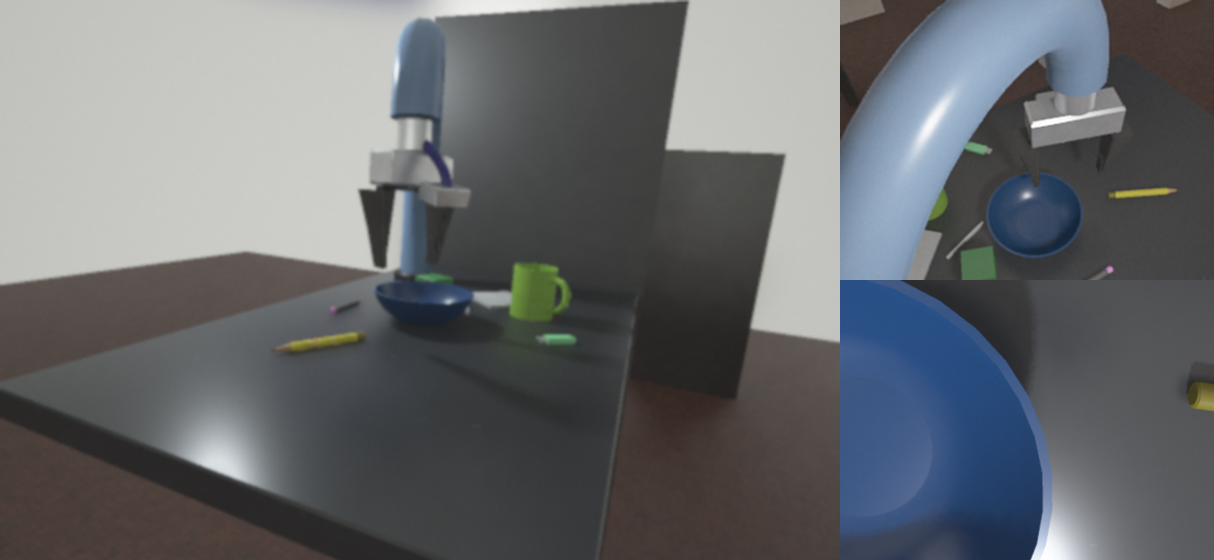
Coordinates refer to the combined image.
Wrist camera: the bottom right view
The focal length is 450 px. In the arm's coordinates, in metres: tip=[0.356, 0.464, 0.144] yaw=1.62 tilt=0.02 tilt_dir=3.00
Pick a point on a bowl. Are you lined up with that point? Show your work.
Bowl: at (873, 428)
Going straight down, the gripper lands at: (1000, 420)
Gap right in the picture ≈ -0.053 m
Gap up in the picture ≈ -0.010 m
Picture right, in the arm's axes = (cos(yaw), sin(yaw)) = (cos(1.62), sin(1.62)) = (-0.049, 0.999)
Picture up, in the arm's axes = (-sin(yaw), cos(yaw)) = (-0.999, -0.049)
Move = gap right × picture right + gap up × picture up = -0.053 × (-0.049, 0.999) + (-0.010) × (-0.999, -0.049) = (0.013, -0.052) m
Goal = tip + move = (0.356, 0.464) + (0.013, -0.052) = (0.369, 0.412) m
Length of the move = √(0.013² + (-0.052)²) = 0.054 m
Lined up (within 0.02 m)? 0.054 ≥ 0.02, so no
